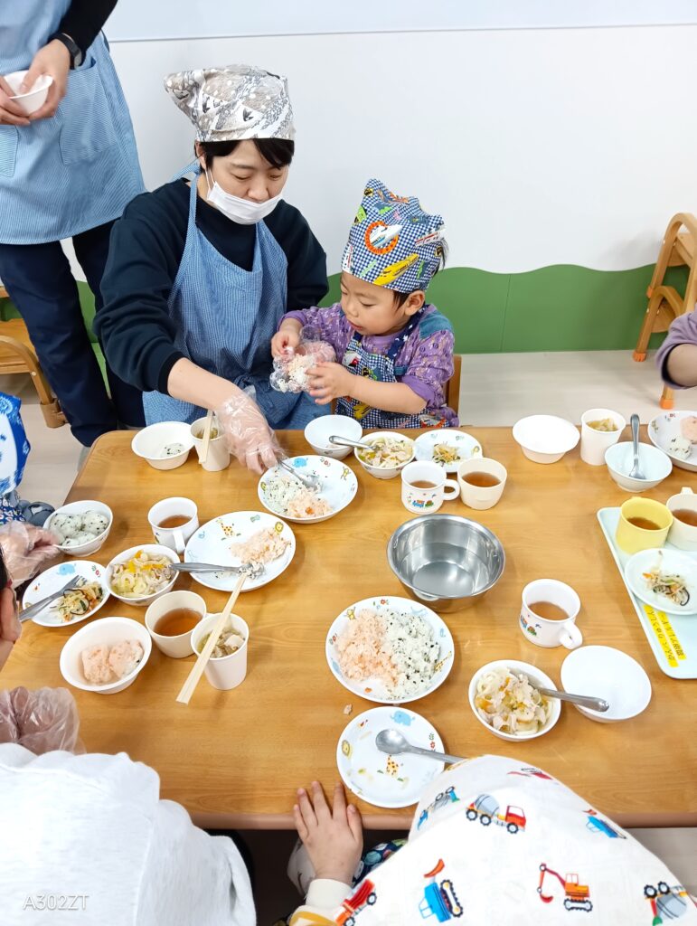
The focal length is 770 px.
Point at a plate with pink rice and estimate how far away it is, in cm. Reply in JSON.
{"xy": [390, 650], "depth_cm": 105.5}
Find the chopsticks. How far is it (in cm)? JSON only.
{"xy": [210, 645], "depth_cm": 101.4}
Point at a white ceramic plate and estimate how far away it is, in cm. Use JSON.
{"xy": [375, 684], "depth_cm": 102.9}
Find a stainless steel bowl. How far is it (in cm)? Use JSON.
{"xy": [446, 560], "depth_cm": 123.7}
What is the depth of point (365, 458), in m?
1.38
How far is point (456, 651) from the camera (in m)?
1.08
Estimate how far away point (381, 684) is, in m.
1.03
